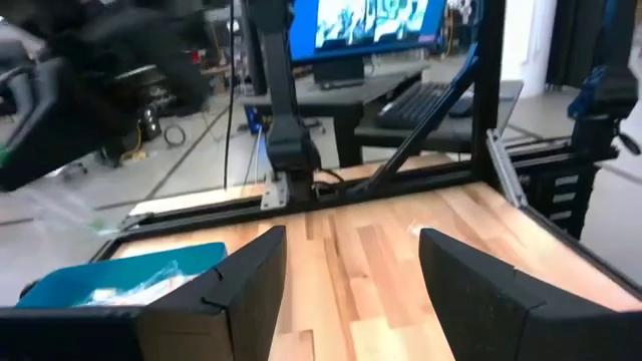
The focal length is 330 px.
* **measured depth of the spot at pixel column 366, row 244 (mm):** 517
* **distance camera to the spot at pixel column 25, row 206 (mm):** 3092
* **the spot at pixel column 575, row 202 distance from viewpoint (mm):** 662
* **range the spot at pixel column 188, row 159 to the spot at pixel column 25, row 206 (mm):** 1532
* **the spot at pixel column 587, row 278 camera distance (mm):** 389
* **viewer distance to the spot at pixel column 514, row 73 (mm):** 3546
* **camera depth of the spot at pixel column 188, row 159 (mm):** 3697
